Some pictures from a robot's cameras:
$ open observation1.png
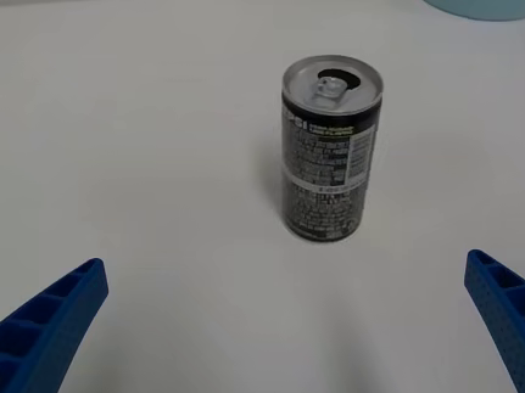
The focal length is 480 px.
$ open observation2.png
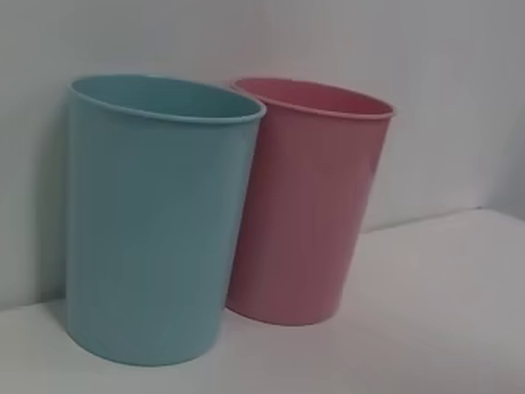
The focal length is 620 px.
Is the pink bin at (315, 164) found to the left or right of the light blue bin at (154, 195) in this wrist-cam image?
Right.
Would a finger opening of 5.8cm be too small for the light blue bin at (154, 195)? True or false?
True.
